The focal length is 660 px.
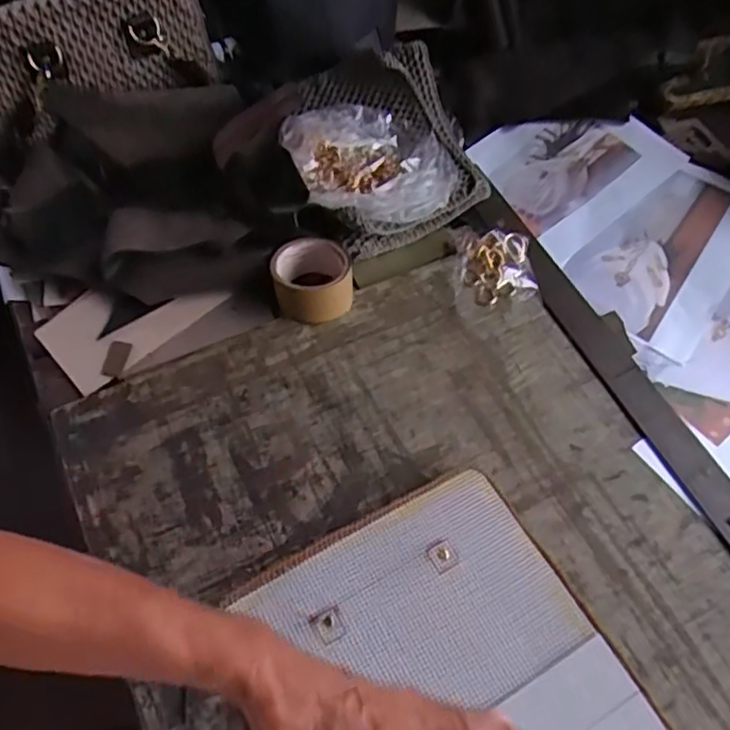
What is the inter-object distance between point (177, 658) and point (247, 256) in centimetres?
47.6

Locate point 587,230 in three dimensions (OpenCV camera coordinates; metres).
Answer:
(0.283, -0.171, 0.836)

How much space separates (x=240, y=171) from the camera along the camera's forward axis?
842 millimetres

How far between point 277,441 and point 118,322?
231mm

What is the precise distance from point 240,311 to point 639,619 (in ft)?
1.640

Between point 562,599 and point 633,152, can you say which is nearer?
point 562,599

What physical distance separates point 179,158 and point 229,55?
223 mm

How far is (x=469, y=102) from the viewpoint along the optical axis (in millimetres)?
995

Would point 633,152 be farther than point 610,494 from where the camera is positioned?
Yes

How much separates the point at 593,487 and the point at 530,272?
26.0 centimetres

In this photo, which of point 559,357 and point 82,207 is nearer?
point 559,357

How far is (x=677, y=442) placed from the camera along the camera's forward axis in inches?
26.52

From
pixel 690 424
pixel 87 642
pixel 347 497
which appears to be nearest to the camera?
pixel 87 642

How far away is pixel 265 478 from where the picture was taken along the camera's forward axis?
0.626 metres

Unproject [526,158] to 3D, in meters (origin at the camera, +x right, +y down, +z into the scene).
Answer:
(0.224, -0.286, 0.911)

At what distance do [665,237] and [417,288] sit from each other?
0.331 m

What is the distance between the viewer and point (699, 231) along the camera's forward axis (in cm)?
82.6

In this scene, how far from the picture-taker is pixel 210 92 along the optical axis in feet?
2.855

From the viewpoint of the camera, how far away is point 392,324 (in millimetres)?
734

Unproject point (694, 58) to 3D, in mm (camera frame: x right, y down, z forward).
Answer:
(494, -459, 985)

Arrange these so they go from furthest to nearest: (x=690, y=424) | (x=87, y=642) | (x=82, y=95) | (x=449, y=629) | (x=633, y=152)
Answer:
(x=633, y=152) > (x=82, y=95) > (x=690, y=424) > (x=449, y=629) > (x=87, y=642)

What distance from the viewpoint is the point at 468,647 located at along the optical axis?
21.94 inches

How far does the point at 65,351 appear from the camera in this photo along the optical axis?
0.709 metres
